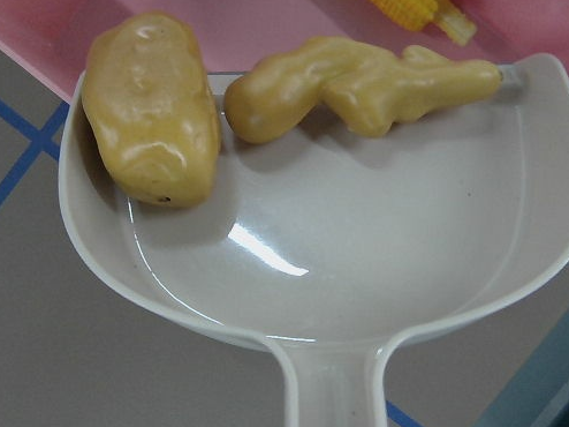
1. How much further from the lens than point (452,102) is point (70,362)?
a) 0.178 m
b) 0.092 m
a)
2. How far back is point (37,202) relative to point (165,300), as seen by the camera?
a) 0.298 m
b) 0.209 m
b)
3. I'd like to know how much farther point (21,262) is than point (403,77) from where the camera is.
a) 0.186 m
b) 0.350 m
a)
